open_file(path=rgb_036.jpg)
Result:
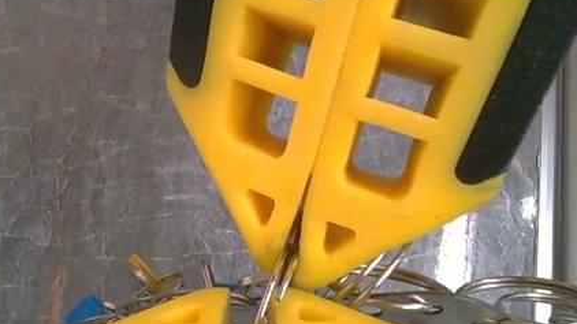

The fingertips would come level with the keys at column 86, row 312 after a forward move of 0.084 metres.
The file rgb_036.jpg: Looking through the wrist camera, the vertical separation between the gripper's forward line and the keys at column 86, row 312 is 0.088 metres down.
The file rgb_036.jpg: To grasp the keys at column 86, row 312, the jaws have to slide left.
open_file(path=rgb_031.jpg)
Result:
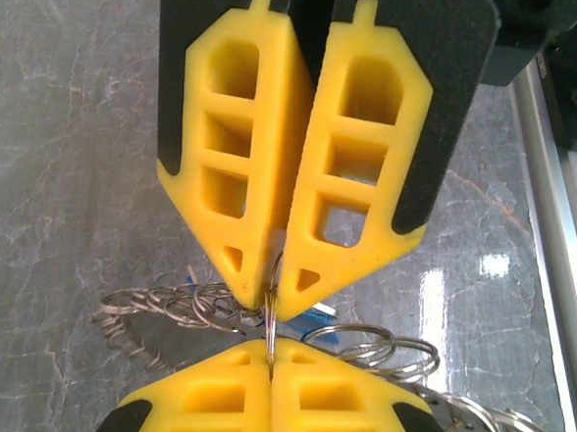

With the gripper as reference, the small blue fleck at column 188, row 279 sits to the left.
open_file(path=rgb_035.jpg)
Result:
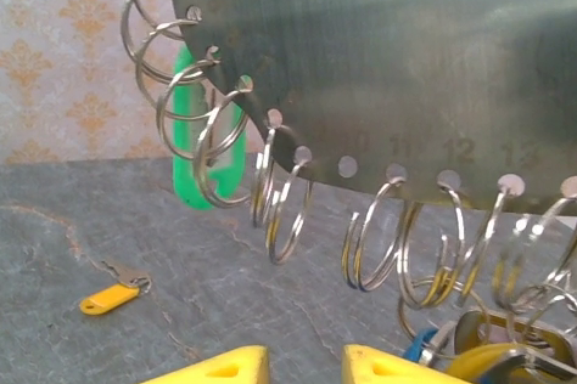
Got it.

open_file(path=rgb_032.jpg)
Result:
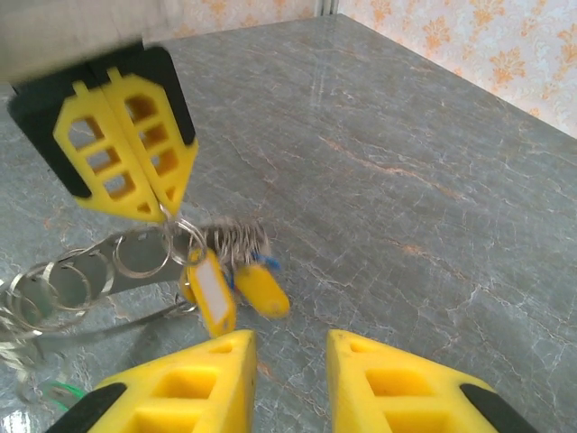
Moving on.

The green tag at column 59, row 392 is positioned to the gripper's left.
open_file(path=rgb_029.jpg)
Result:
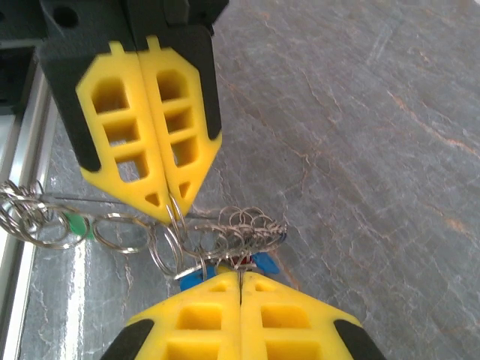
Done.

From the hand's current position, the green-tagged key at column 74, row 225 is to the left.
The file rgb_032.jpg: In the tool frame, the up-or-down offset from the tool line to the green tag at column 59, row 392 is 0.128 metres down.
